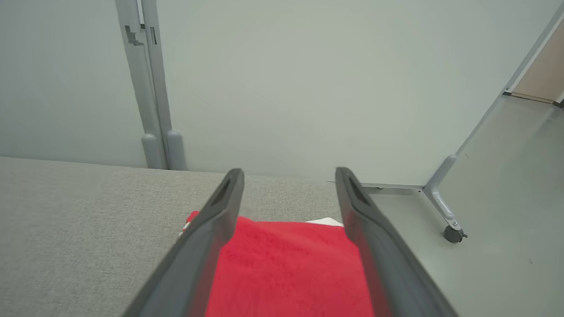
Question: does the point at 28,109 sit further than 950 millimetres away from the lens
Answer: No.

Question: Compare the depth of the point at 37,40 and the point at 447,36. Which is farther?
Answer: The point at 447,36.

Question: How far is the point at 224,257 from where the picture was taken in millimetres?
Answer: 204 millimetres.

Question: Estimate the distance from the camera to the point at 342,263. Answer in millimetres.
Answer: 219 millimetres.

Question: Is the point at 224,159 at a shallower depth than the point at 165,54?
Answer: No.

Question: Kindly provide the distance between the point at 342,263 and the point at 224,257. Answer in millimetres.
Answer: 109 millimetres.

